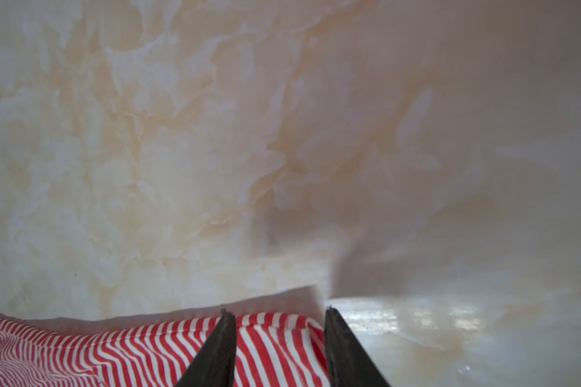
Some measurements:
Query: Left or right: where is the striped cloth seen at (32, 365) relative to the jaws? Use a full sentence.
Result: From the hand's current position, the striped cloth seen at (32, 365) is to the left.
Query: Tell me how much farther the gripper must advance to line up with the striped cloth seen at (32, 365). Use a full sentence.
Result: Along the tool axis, the striped cloth seen at (32, 365) sits beyond the tool tip by 6 centimeters.
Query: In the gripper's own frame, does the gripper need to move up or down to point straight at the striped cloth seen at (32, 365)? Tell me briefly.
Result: Move the gripper down.
